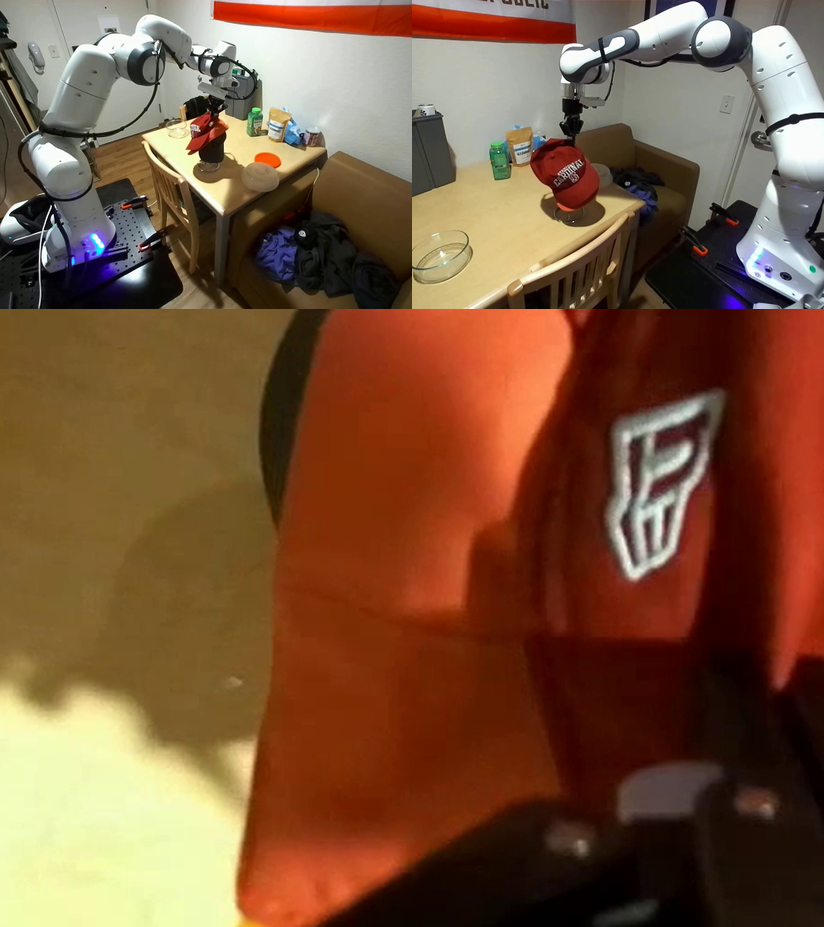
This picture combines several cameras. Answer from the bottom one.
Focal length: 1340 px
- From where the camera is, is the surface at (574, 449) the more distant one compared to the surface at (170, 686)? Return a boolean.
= false
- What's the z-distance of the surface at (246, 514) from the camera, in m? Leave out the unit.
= 0.482
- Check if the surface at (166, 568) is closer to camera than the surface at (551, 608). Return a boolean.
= false
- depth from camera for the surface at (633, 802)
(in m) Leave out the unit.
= 0.139
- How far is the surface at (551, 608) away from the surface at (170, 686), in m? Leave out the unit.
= 0.344
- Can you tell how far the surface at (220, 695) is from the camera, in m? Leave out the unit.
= 0.503
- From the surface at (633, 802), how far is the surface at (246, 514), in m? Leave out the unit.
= 0.357
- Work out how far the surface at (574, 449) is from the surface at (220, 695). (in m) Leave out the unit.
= 0.347
